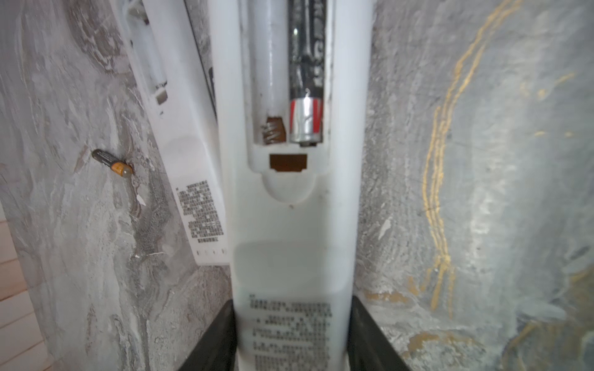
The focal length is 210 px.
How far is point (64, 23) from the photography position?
18.4cm

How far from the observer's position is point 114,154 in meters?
0.194

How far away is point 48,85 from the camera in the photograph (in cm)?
21.6

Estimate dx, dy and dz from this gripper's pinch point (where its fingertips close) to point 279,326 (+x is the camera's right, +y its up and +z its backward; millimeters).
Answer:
(-4, 2, 13)

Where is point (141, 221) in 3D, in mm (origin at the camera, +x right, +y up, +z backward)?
(-142, -27, -199)

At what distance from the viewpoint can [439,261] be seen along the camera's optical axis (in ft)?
0.345

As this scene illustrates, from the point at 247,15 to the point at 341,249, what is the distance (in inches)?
2.98

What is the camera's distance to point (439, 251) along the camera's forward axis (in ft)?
0.341

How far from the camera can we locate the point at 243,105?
0.218ft

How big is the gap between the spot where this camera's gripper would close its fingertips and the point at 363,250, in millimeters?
53

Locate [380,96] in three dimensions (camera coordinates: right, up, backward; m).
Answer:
(0.044, 0.043, -0.101)

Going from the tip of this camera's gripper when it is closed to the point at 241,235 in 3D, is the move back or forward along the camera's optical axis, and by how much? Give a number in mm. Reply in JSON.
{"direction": "back", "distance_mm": 19}

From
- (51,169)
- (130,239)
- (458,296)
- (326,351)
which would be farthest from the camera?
(51,169)

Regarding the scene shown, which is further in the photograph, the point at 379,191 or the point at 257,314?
the point at 379,191

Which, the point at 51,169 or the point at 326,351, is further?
the point at 51,169

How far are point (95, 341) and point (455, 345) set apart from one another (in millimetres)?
445

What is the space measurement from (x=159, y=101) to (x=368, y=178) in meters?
0.134

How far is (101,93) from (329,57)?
0.727 ft

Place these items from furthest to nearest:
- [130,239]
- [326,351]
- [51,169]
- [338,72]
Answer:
1. [51,169]
2. [130,239]
3. [326,351]
4. [338,72]

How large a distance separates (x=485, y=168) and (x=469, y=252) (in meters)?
0.037

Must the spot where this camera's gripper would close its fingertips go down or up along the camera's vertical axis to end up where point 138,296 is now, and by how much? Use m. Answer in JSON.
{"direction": "down", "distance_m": 0.057}

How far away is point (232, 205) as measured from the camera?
2.89 inches

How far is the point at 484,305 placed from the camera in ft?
0.332

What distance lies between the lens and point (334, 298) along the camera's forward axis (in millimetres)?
77

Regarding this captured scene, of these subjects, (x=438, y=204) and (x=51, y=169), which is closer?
(x=438, y=204)

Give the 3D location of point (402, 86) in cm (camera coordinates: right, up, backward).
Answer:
(5.2, 4.6, -9.7)

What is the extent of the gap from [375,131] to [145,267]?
0.240m
